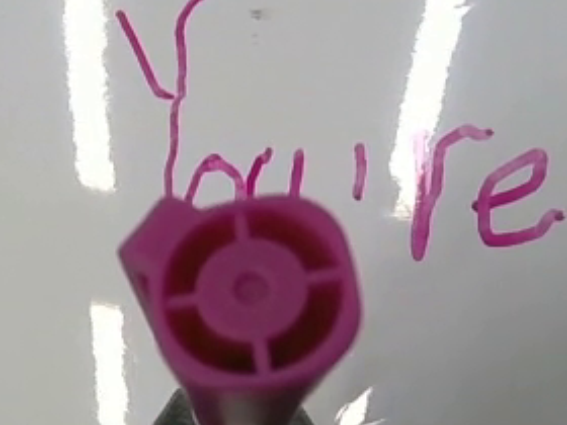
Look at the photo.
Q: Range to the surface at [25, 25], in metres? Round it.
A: 0.23 metres.
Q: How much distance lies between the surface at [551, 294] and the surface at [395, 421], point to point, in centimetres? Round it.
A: 5 centimetres.
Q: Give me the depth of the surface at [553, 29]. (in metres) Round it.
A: 0.17 metres.
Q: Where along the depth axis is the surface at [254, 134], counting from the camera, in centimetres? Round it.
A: 20 centimetres.
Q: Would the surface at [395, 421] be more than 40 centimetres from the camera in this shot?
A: No.
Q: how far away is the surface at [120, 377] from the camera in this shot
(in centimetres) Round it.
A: 22 centimetres.
